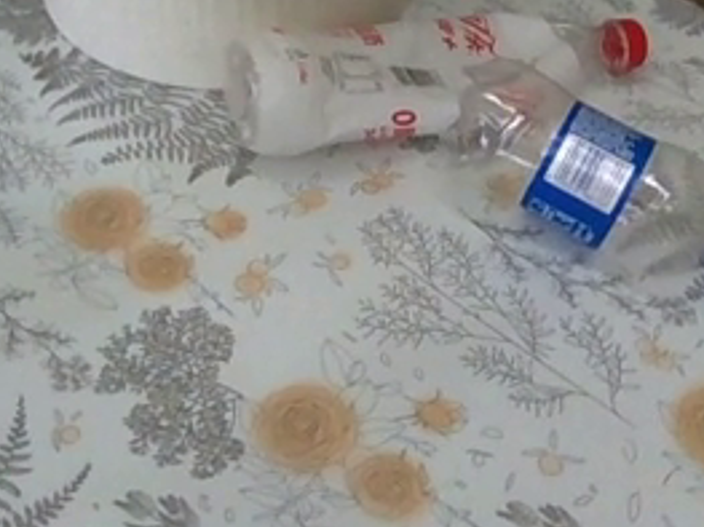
Tell which is farther away: the red cap at (622,38) or the blue label at (579,188).
A) the red cap
B) the blue label
A
Is the blue label at (579,188)'s width under 0.9 inches?
A) No
B) Yes
A
Tell me the distance from the viewpoint to the bottle at (633,201).
A) 10 inches
B) 6 inches
C) 32 inches
D) 18 inches
D
